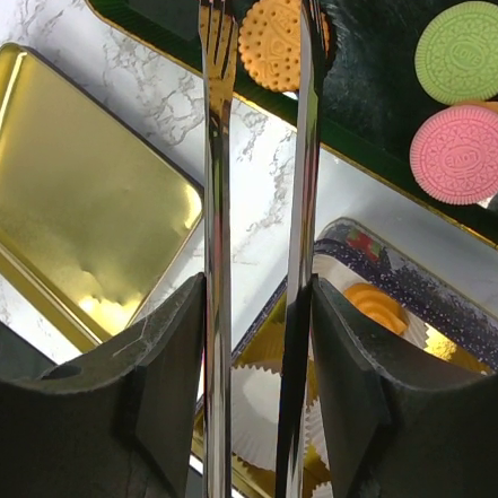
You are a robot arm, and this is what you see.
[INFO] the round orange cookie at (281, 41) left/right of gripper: right
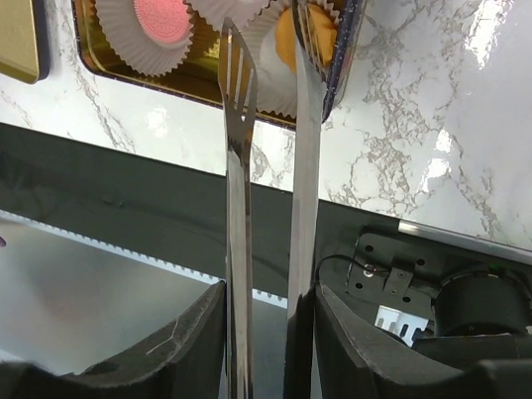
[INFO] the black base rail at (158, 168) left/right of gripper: left
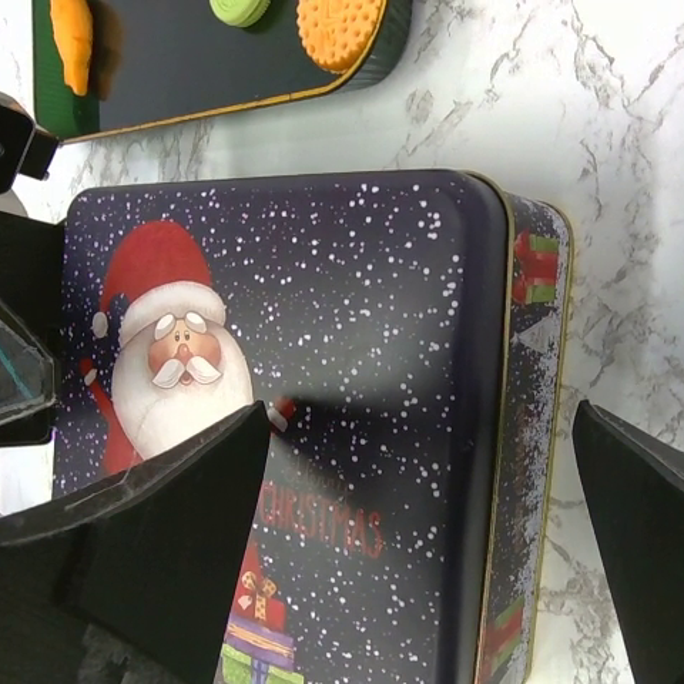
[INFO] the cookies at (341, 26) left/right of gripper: left
